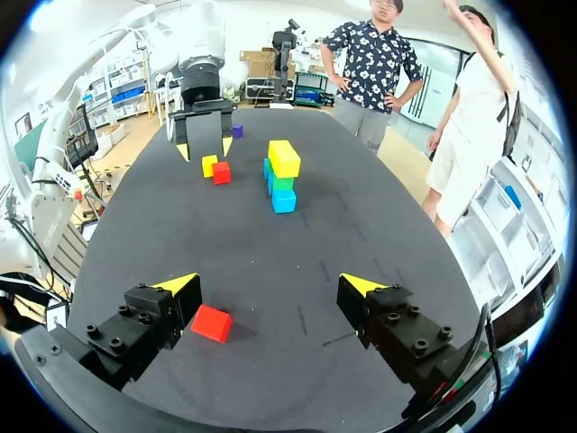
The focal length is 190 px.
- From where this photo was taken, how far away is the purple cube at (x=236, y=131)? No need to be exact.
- 19 inches
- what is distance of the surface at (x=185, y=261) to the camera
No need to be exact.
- 9 inches
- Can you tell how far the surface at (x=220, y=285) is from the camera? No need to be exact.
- 8 inches
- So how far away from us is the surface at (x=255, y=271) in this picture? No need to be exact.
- 9 inches
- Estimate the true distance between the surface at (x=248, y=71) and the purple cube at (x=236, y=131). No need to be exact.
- 134 inches
